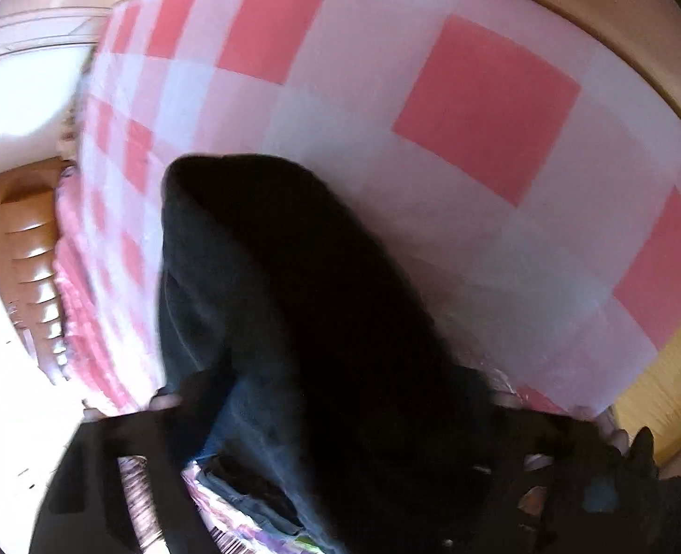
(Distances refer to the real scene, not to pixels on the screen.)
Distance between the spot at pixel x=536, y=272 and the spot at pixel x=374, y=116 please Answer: About 0.07 m.
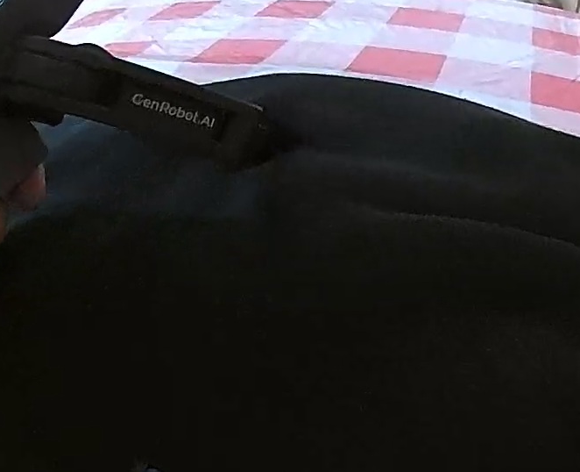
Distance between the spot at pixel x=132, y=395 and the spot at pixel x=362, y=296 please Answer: About 0.06 m.
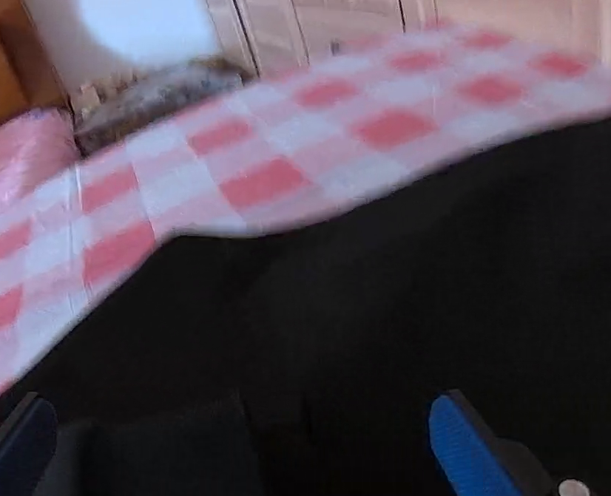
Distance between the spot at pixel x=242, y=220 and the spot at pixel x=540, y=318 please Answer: About 0.19 m.
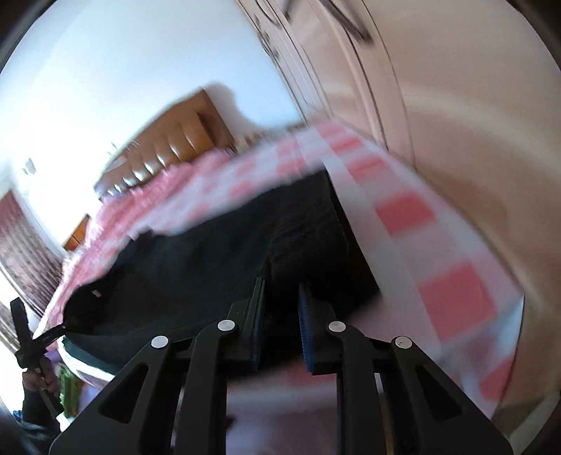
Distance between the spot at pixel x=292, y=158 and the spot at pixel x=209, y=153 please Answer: About 1.44 m.
